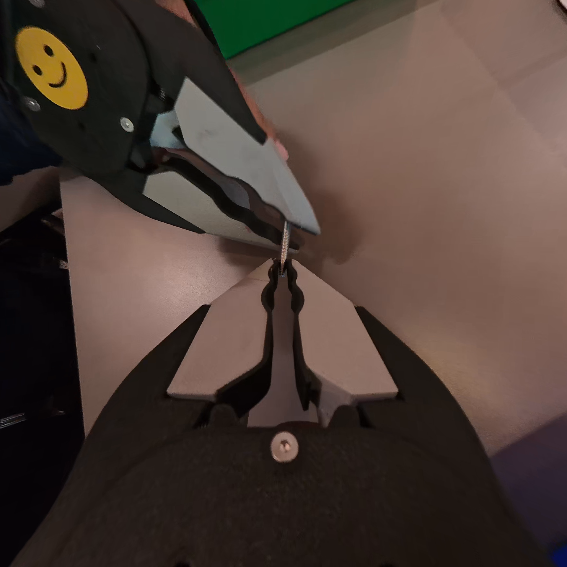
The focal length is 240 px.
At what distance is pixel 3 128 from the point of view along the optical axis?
0.21 m

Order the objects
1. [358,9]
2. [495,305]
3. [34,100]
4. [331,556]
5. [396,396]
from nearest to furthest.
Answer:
1. [331,556]
2. [396,396]
3. [34,100]
4. [495,305]
5. [358,9]

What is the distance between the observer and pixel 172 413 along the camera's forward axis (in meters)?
0.06

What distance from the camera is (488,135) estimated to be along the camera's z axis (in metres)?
0.19

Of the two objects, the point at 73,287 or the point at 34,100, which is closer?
the point at 34,100

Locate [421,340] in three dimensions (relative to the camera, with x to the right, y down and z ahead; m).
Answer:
(0.093, 0.038, 0.160)

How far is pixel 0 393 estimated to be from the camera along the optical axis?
206 mm

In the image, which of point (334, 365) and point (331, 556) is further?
point (334, 365)

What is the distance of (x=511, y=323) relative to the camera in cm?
15.4

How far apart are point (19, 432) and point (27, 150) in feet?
0.86

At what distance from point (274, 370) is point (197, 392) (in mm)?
113

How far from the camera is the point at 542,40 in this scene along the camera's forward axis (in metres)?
0.20

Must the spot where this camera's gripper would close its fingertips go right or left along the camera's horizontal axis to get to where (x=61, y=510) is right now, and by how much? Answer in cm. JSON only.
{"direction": "left", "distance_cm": 4.0}

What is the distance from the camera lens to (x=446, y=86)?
8.11 inches

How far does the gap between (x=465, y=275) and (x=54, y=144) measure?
255mm

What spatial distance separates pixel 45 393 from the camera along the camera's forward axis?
0.752ft

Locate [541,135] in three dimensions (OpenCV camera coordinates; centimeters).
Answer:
(19.7, -11.3, 18.1)

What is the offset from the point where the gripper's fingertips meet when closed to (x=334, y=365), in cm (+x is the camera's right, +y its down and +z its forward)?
(1.6, 3.9, -8.1)

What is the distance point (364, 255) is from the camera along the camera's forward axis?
7.11 inches

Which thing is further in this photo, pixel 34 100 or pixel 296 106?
pixel 296 106

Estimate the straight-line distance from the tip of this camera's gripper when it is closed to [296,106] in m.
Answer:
0.17

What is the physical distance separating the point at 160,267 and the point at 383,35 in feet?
1.00

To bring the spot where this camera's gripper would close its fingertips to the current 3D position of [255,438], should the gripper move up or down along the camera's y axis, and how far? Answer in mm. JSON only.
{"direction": "down", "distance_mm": 47}

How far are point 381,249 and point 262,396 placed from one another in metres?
0.15

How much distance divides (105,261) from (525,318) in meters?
0.33

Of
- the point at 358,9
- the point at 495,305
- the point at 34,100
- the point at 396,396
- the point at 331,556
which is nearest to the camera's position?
the point at 331,556

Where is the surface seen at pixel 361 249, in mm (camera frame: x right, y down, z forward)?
(60, -26, 182)
